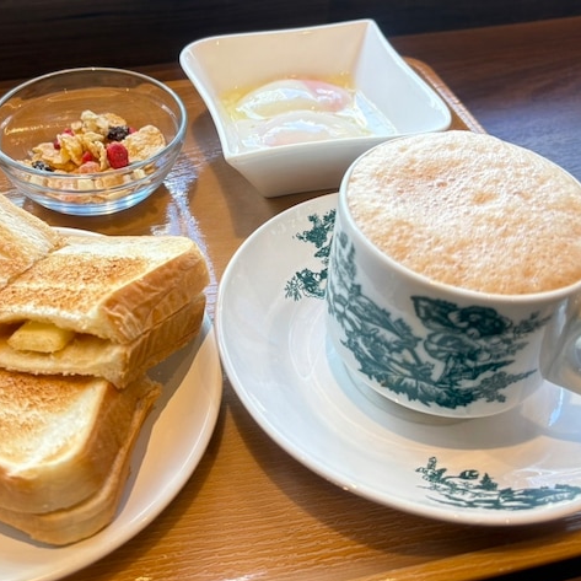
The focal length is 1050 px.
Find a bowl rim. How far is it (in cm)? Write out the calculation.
Position in the image: (296, 149)
Edges: (200, 95), (436, 92)
Span in the image = √((436 - 200)² + (95 - 92)²) = 236 px
Physical span ≈ 10.2 cm
Depth = focal length × physical span / span in the image = 1050 × 10.2 / 236 = 45.4 cm
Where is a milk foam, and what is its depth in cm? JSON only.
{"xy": [477, 213], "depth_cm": 30.5}
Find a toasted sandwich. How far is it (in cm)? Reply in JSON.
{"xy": [37, 294], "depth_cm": 35.0}
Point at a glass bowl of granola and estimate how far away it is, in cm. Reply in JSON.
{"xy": [86, 139], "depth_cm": 45.4}
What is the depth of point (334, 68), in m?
0.528
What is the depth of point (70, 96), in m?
0.498
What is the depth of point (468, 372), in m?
0.309
